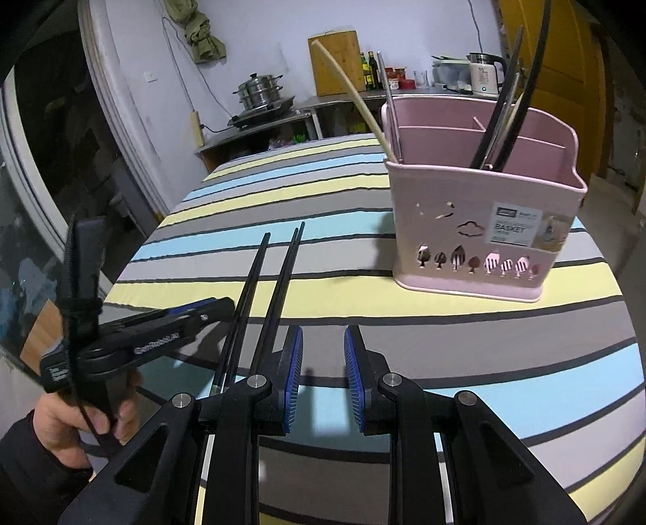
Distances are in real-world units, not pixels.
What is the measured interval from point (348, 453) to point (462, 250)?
15.9 cm

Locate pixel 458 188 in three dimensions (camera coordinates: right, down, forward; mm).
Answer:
(81, -49, 126)

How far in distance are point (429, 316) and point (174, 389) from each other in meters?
0.236

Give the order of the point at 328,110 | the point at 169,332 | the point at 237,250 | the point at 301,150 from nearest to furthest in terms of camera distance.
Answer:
1. the point at 169,332
2. the point at 237,250
3. the point at 301,150
4. the point at 328,110

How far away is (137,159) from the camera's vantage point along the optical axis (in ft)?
3.173

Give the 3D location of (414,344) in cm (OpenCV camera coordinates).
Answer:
(6.8, 5.4, 16.9)

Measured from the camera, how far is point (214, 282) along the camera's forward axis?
278mm

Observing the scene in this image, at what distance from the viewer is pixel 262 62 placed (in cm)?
119.6

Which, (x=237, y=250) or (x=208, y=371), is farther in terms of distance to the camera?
(x=237, y=250)

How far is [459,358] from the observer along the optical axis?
15.0 centimetres

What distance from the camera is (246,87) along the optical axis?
1.090 m

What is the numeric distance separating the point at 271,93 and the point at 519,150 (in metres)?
1.449

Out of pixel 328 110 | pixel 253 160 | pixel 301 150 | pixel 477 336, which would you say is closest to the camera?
pixel 477 336

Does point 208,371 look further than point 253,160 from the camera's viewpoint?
No

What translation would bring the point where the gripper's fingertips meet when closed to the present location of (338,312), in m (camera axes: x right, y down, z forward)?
(0.013, -0.002, 0.077)

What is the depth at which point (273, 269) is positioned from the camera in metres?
0.264

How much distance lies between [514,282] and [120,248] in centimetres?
332.4

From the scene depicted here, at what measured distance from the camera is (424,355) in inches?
6.33

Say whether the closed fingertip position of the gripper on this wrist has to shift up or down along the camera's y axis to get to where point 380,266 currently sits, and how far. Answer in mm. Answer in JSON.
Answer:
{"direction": "up", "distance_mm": 41}

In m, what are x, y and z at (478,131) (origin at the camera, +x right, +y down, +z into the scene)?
(0.110, -0.098, 0.128)

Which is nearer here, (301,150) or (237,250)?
(237,250)

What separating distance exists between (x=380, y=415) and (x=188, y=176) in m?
1.555

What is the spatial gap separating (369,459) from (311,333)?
4.30 inches

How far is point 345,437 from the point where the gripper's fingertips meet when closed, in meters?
0.072

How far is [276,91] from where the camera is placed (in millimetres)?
1148

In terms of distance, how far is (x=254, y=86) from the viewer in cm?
108.3

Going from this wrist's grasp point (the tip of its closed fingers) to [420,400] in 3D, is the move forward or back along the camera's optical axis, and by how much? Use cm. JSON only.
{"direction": "back", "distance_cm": 6.4}
